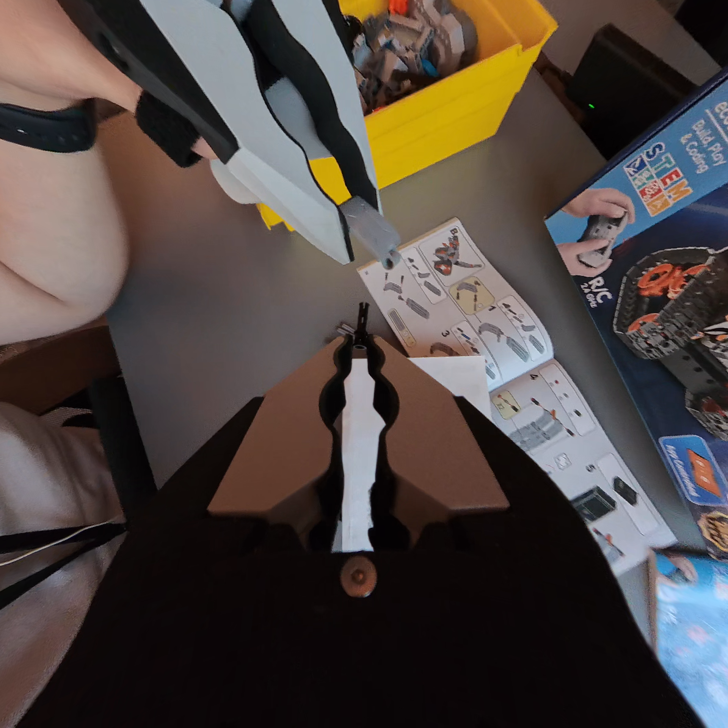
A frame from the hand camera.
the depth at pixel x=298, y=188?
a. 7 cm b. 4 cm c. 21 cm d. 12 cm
d
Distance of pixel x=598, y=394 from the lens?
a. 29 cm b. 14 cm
a
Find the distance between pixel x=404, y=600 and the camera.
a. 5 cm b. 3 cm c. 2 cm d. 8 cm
a
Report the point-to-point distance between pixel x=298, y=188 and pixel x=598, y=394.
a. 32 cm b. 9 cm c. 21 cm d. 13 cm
a
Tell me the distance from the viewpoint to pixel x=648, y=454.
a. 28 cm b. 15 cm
a
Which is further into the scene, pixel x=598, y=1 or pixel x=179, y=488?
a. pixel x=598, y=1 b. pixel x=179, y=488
a
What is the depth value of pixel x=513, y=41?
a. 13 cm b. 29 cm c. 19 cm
b
